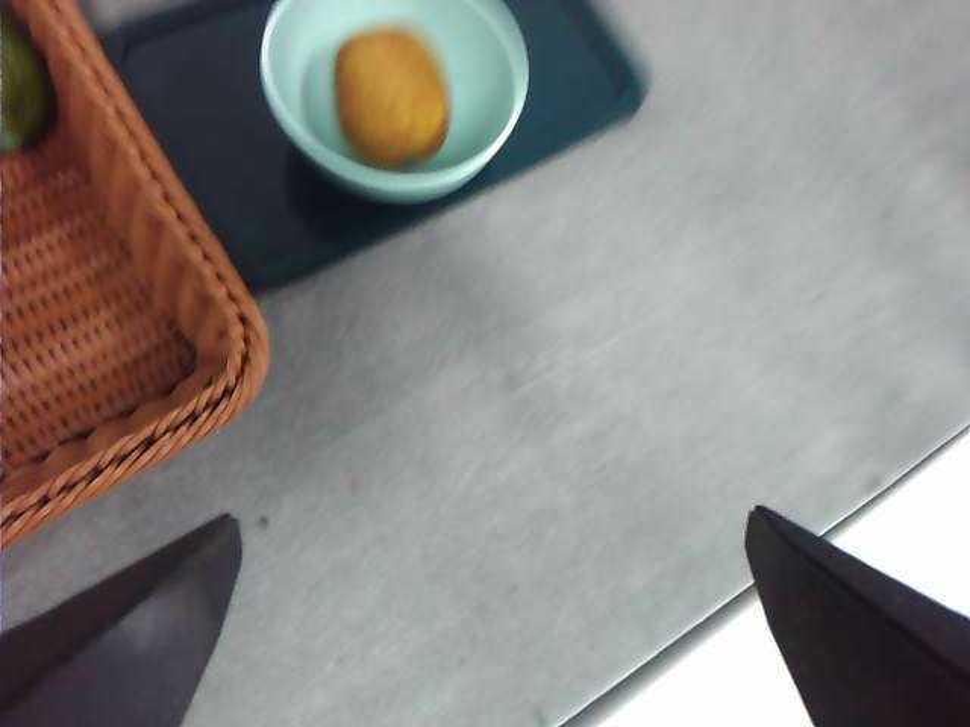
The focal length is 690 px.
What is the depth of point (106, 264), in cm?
32.2
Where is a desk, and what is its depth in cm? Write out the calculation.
Position in the image: (576, 424)
Edges: (419, 226), (736, 592)
Apparent size = sqrt((736 - 419)**2 + (592 - 226)**2) = 484 px
Physical size ~ 25.2 cm
Depth = focal length * physical size / apparent size = 690 * 25.2 / 484 = 35.9 cm
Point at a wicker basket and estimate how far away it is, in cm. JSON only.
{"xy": [91, 303], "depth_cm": 31.8}
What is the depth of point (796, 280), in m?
0.40
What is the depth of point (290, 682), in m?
0.31
